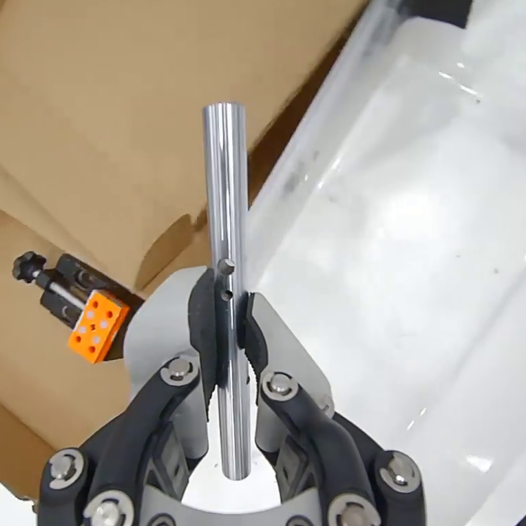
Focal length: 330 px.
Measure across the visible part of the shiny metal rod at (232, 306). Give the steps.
Real size ≈ 14.9 cm
Edges: (223, 102), (240, 479)
Size in pixels = √((240 − 223)² + (479 − 102)²) = 377 px
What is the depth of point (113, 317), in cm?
27.1
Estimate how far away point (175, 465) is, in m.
0.087
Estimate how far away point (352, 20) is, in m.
0.209
